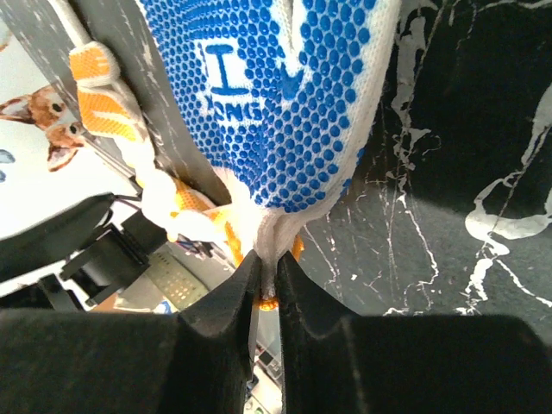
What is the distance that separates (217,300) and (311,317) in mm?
25

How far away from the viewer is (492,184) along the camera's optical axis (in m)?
0.099

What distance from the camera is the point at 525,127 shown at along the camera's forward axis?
0.082m

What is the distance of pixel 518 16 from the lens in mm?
70

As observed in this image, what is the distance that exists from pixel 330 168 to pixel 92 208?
0.390 ft

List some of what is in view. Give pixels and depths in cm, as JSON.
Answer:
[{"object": "blue glove", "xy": [285, 103], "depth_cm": 10.3}]

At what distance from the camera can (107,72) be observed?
0.848ft

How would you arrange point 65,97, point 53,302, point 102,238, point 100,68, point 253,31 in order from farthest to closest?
1. point 65,97
2. point 102,238
3. point 100,68
4. point 53,302
5. point 253,31

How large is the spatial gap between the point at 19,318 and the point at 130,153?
382 mm

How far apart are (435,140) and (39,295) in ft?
0.788

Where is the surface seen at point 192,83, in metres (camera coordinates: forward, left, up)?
(0.143, 0.036, 0.054)

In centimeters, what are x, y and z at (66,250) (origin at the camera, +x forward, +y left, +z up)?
(18.1, 11.3, -2.1)

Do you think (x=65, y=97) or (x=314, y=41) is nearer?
(x=314, y=41)

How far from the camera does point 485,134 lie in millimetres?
91

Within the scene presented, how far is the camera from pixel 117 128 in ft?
1.056

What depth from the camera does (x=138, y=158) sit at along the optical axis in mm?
379

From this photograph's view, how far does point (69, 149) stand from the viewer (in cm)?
67.5

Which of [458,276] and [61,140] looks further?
[61,140]
